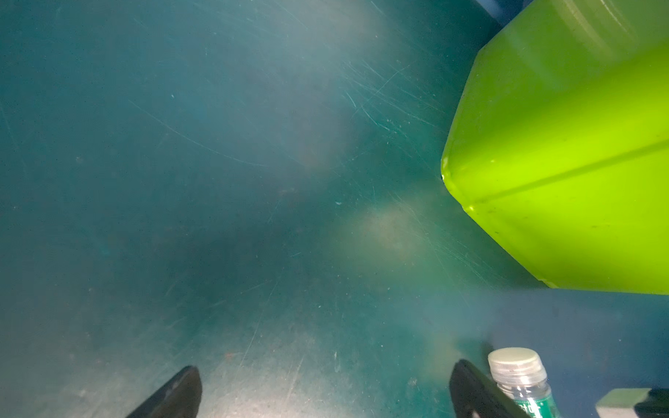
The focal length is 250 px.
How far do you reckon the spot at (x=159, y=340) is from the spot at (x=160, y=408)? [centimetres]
7.6

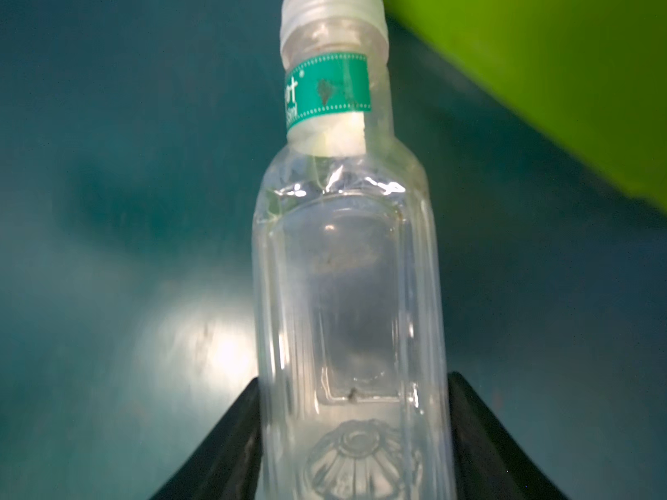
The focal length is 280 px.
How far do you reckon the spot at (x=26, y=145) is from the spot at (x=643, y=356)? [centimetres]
31.6

